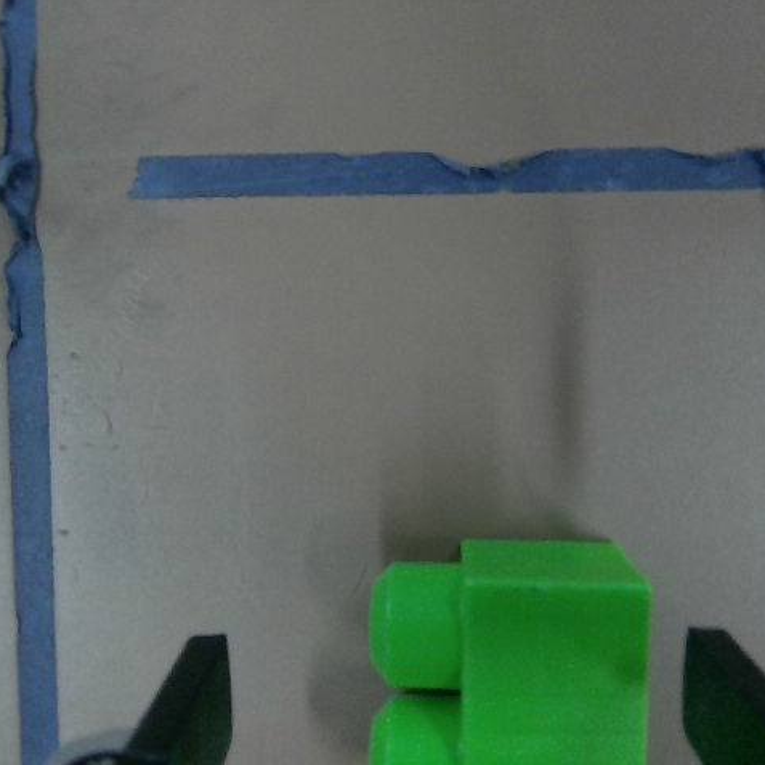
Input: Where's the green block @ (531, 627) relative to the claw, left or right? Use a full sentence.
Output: From the hand's current position, the green block @ (531, 627) is to the right.
